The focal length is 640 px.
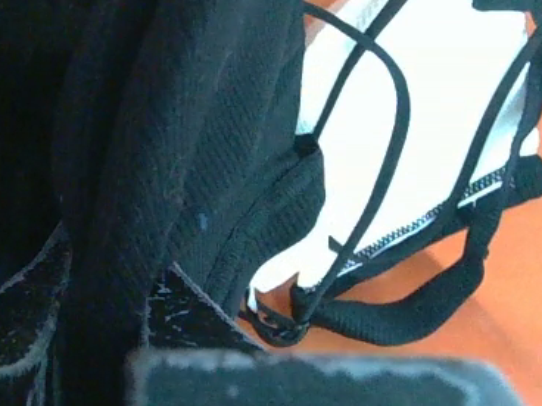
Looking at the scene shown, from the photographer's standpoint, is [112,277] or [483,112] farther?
[483,112]

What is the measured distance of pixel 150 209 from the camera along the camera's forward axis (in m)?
0.089

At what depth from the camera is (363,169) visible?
0.803 ft

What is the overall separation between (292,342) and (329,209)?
55 millimetres

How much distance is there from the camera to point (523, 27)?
251mm

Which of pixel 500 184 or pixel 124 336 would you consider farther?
pixel 500 184

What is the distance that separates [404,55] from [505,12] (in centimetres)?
4.3

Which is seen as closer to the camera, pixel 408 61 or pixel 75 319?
pixel 75 319

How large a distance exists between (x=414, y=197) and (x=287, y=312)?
0.069 meters

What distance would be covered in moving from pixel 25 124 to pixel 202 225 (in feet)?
0.153

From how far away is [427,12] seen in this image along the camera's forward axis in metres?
0.220

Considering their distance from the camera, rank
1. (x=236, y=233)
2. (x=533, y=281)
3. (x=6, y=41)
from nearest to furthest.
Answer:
1. (x=6, y=41)
2. (x=236, y=233)
3. (x=533, y=281)

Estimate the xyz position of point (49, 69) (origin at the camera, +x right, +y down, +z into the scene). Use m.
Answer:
(-0.050, -0.030, 0.137)

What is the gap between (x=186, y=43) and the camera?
0.086 m

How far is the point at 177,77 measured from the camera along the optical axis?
0.284 feet

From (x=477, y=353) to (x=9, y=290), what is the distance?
0.878 feet

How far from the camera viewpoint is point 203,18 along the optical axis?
0.284ft

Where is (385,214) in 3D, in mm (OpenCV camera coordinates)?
(44, 4, 267)

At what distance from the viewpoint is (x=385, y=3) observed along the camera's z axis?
20.9 cm

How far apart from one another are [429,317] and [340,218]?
6.6 centimetres

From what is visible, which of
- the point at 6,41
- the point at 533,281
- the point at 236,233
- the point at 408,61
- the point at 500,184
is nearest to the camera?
the point at 6,41

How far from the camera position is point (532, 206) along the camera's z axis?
31.7cm

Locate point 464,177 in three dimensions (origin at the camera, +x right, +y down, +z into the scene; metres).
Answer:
(0.077, -0.011, 0.281)
